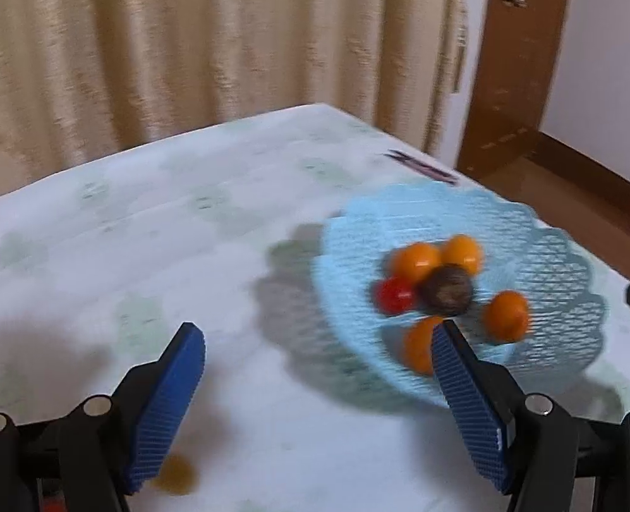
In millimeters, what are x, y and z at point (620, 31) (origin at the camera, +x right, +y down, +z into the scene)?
(1740, -1218, 1393)

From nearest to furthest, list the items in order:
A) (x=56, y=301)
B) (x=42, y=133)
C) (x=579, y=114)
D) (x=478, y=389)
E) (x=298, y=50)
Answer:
(x=478, y=389) < (x=56, y=301) < (x=42, y=133) < (x=298, y=50) < (x=579, y=114)

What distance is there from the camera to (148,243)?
1.114 feet

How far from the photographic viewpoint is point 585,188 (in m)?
2.010

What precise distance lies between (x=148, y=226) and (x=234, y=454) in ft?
0.783

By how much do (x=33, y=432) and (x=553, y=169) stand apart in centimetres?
272.4

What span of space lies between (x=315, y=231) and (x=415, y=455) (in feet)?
0.717

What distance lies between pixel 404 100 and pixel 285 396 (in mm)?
879

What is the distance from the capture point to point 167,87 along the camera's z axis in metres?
0.661

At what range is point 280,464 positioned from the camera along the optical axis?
204mm

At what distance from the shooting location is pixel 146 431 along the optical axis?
0.072 m

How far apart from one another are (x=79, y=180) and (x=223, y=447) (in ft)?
1.147

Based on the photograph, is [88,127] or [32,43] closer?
[32,43]

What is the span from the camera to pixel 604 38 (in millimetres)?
1502

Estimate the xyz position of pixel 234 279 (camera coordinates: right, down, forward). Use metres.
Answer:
(-0.066, 0.020, 0.313)

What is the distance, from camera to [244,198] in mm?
395

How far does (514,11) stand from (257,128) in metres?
1.495

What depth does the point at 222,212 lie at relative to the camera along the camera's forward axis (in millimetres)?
377

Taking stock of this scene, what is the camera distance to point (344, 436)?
0.218 metres

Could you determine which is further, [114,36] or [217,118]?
[217,118]

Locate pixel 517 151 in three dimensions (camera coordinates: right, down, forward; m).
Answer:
(1.246, -0.620, 2.087)

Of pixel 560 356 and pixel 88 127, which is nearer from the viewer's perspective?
pixel 560 356

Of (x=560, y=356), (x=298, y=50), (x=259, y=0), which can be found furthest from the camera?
(x=298, y=50)
